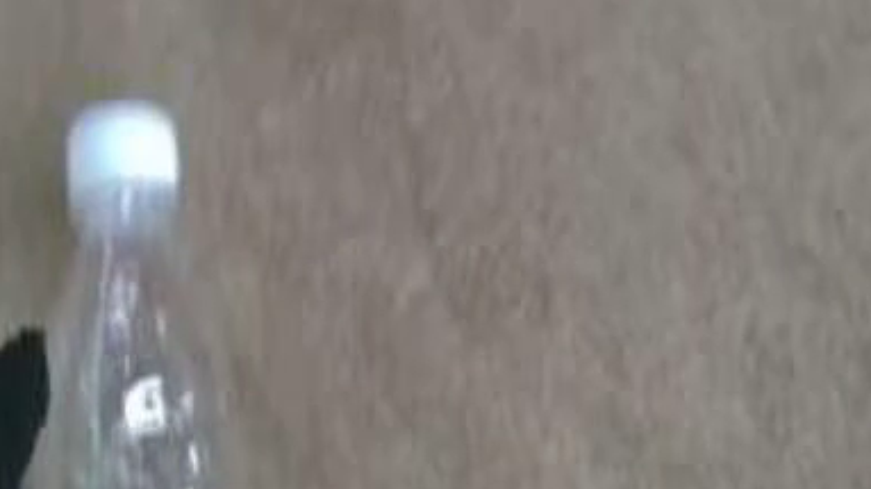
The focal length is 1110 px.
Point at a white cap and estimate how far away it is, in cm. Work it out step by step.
Pixel: (119, 142)
Edge pixels: (67, 160), (176, 138)
Span in pixels = sqrt((176 - 67)^2 + (160 - 138)^2) = 111 px
Physical span ≈ 3.1 cm
Depth = focal length * physical span / span in pixels = 1110 * 3.1 / 111 = 31.0 cm
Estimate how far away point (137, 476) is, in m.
0.294
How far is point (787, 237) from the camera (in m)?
0.479
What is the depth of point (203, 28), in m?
0.367
